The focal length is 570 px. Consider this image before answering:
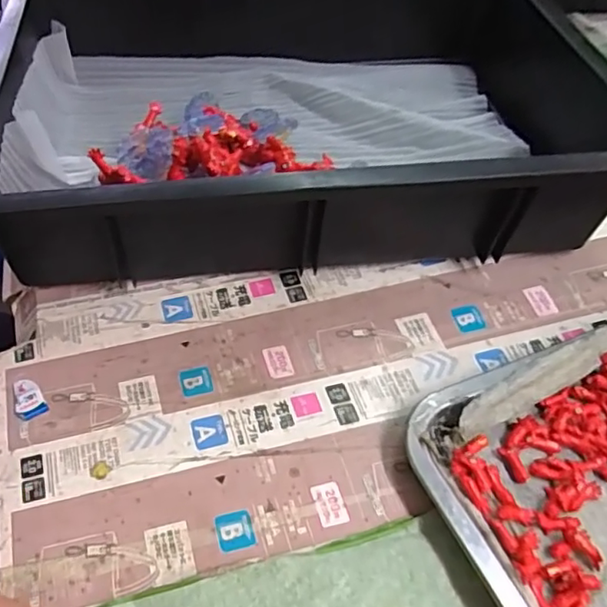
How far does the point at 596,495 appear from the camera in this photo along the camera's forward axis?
1.125 feet

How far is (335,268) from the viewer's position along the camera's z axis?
0.43 metres

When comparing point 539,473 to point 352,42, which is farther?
point 352,42

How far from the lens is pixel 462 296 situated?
0.42 m

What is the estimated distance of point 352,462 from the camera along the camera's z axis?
1.115ft

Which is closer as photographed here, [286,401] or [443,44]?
[286,401]

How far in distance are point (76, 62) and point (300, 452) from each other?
0.44m

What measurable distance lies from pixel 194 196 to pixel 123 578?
0.695ft

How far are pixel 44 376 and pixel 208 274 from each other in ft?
0.44

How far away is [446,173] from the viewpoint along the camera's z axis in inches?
14.04

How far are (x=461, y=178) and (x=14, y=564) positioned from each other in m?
0.33

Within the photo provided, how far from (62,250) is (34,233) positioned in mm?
26

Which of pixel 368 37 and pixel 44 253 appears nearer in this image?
pixel 44 253

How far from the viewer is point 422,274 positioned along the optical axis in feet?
1.42

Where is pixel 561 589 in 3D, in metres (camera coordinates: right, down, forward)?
(0.127, 0.145, 0.306)

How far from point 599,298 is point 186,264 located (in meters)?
0.29

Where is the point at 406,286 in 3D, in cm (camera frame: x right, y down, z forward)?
(7.0, -1.1, 42.5)

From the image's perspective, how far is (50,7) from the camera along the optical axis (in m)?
0.49

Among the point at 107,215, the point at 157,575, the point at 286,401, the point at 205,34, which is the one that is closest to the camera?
the point at 157,575

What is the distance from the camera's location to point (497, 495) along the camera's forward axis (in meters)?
0.33

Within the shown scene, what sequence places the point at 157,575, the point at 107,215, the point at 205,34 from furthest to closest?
the point at 205,34 → the point at 107,215 → the point at 157,575

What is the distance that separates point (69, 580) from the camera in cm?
27.8

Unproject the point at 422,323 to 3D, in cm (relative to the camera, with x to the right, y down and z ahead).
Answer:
(7.8, 1.4, 40.6)
